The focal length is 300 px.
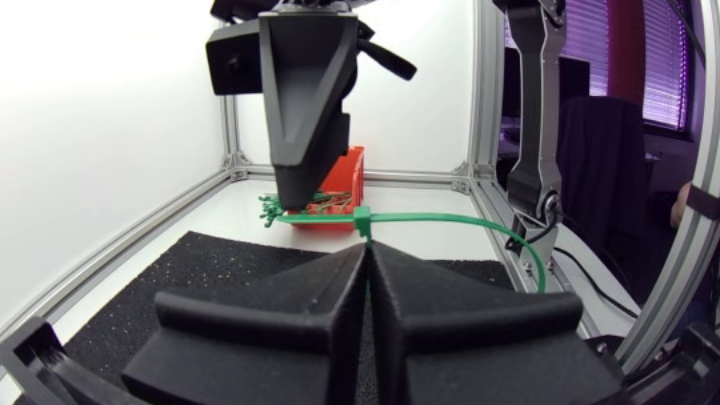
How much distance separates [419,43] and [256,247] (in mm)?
615

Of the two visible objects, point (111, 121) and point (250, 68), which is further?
point (111, 121)

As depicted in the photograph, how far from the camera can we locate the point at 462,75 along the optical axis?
0.703 meters

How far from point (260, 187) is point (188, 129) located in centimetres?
25.6

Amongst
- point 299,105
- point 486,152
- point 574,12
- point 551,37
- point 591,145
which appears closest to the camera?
point 299,105

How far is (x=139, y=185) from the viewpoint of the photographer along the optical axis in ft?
1.728

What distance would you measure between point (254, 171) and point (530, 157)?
0.740m

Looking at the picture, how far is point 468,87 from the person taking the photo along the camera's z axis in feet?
2.337

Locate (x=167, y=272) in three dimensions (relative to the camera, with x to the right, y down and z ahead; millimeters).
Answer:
(-315, 124, 418)

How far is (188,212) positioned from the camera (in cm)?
64.8

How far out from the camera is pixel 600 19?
1661 mm

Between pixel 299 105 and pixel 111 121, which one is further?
pixel 111 121

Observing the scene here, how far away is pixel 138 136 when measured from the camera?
0.506 metres

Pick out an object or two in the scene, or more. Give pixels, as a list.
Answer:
- tie (420, 217)

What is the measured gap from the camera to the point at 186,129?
2.177ft

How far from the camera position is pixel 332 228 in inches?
23.46

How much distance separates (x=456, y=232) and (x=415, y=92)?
1.261ft

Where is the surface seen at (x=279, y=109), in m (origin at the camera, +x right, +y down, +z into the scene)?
(-0.034, -0.039, 0.120)
